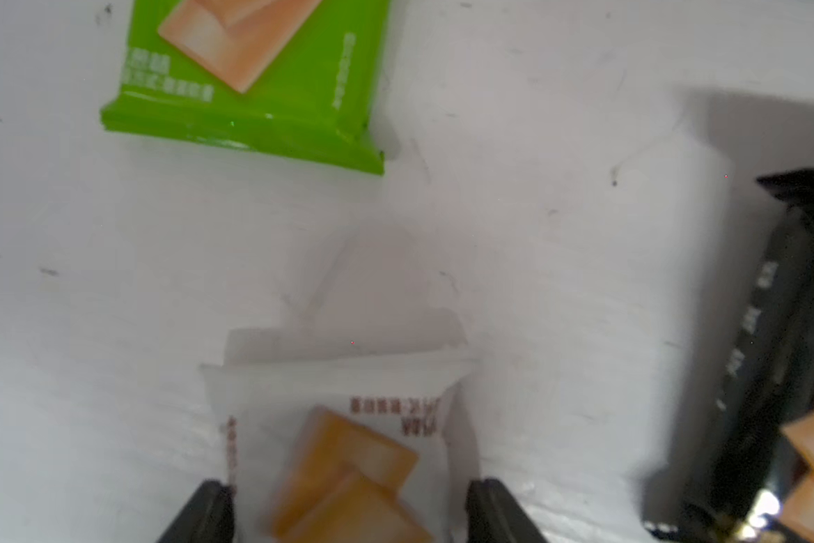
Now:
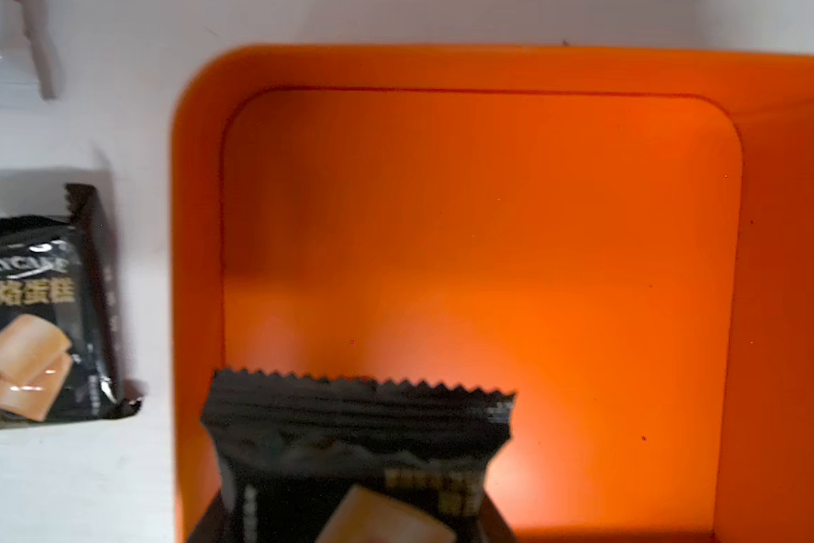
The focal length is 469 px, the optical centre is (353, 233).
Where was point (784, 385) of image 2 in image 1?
out of view
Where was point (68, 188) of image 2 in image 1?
out of view
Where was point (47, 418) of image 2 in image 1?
out of view
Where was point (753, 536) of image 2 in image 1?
out of view
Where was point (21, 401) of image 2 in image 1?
out of view
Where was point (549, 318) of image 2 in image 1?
out of view
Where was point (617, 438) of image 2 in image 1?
out of view
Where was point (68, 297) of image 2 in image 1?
out of view
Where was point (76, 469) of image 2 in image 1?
out of view
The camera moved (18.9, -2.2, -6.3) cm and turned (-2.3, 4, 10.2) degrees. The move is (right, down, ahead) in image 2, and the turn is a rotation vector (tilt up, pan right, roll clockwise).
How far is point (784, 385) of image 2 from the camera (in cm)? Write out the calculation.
Same point in image 1: out of view, so can't triangulate
Depth by eye ~ 15.1 cm
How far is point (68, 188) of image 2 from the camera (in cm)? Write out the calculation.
Same point in image 1: out of view, so can't triangulate
Depth by eye ~ 14.2 cm
